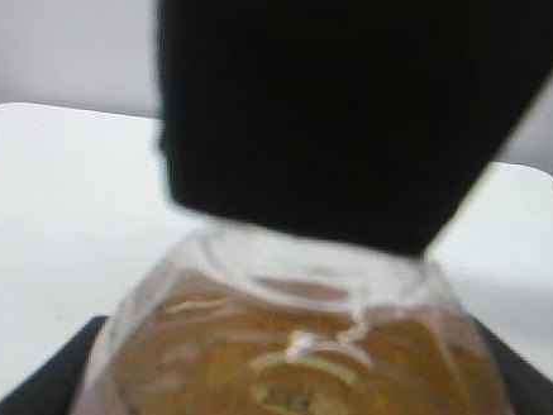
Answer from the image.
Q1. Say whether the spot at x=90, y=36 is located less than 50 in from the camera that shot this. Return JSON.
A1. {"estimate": true}

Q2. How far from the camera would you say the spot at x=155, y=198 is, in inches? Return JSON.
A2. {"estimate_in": 17.9}

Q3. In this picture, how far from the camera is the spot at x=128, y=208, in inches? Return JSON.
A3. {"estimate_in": 17.3}

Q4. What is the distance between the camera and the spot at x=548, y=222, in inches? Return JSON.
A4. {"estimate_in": 18.0}

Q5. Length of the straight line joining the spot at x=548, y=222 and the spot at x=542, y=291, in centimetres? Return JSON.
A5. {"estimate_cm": 10.0}

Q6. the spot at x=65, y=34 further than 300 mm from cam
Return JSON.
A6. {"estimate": true}

